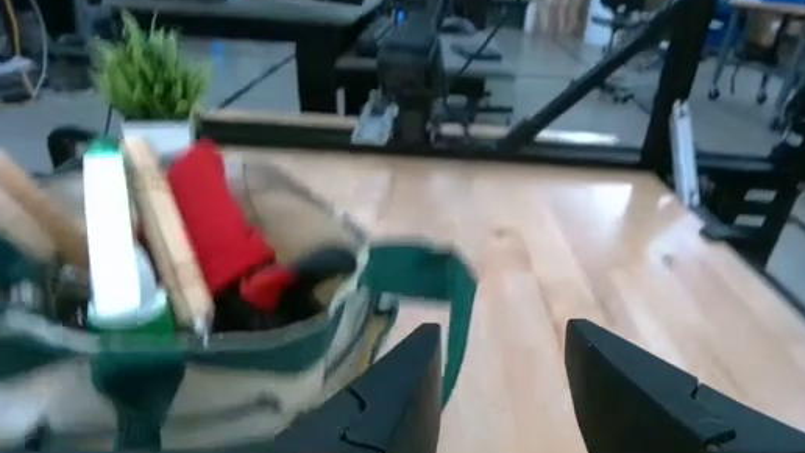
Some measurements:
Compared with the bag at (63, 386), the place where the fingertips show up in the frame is higher.
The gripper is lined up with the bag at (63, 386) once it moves 0.13 metres to the left and 0.04 metres down.
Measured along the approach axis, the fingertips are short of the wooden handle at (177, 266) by 0.11 metres.
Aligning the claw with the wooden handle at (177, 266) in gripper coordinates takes 0.13 metres to the left and 0.03 metres down.
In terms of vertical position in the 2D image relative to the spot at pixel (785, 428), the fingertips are further up.
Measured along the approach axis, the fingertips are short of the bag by 0.04 metres.
